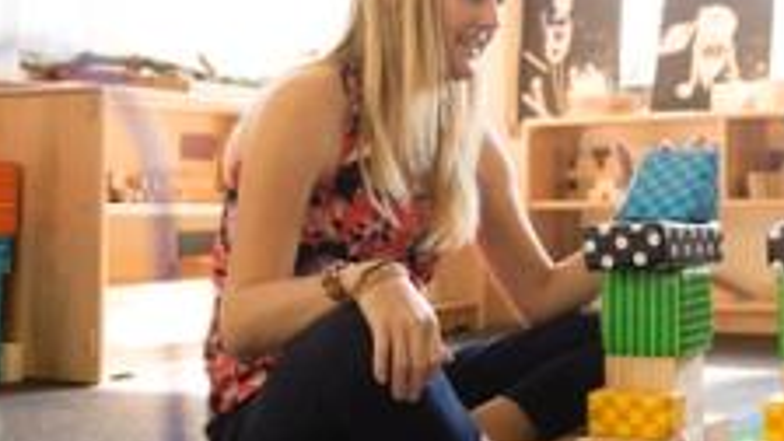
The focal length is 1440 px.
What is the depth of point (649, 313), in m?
1.528
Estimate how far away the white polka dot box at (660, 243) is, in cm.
152.5
